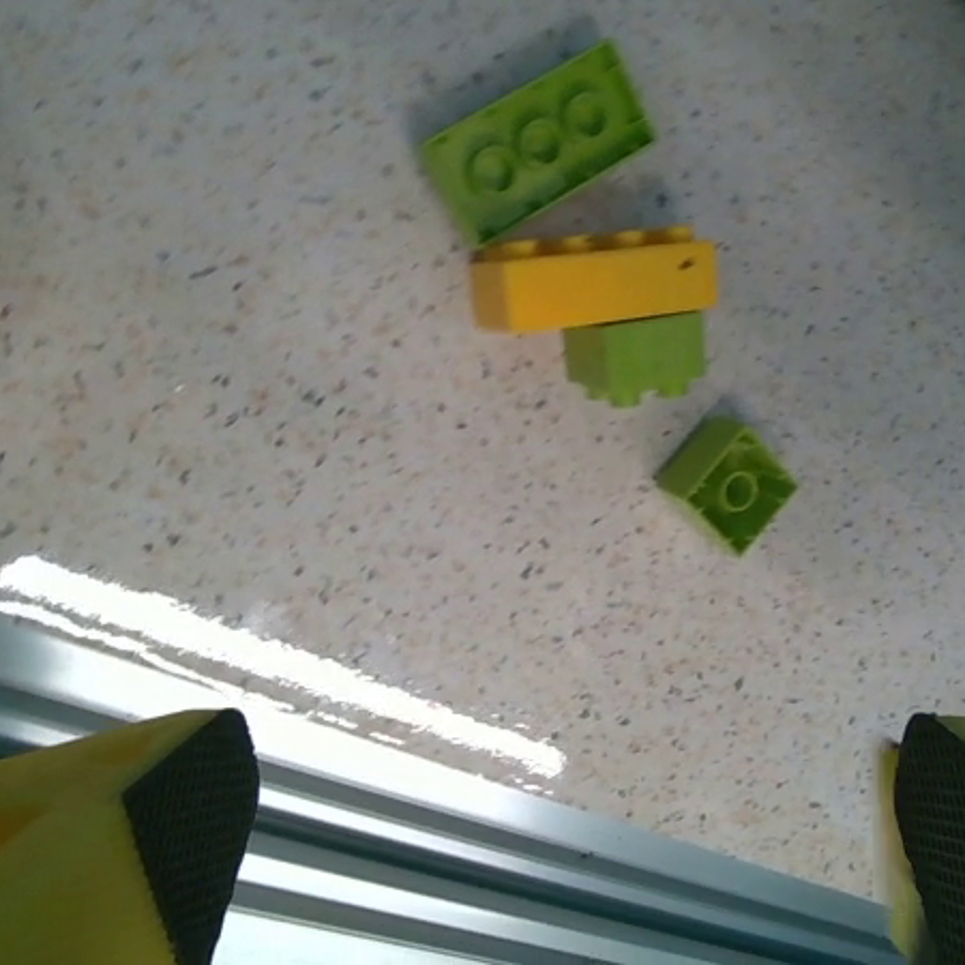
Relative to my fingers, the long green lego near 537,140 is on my left.
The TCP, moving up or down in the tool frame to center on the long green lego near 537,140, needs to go 0.04 meters up.
